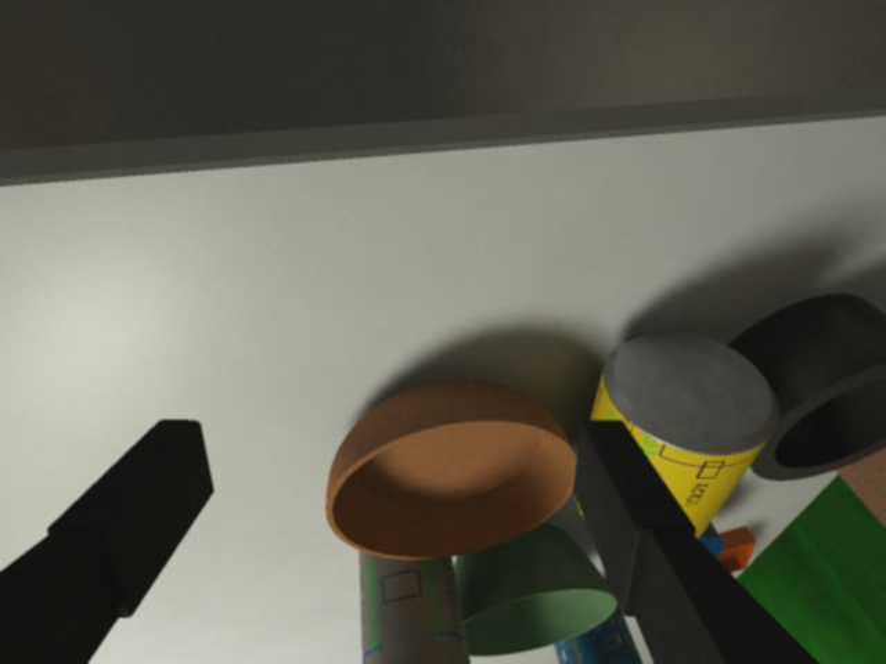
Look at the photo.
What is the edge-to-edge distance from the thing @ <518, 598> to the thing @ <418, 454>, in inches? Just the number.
1.6
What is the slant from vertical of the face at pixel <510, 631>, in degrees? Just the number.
13
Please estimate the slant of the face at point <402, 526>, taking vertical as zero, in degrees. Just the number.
14
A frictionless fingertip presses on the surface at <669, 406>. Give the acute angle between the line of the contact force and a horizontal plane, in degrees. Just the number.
0
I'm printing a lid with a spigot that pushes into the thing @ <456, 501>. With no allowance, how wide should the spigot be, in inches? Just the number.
5.2
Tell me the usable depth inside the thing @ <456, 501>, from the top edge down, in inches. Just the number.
1.2
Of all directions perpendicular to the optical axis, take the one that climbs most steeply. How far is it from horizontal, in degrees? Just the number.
43
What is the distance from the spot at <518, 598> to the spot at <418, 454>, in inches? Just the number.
5.0
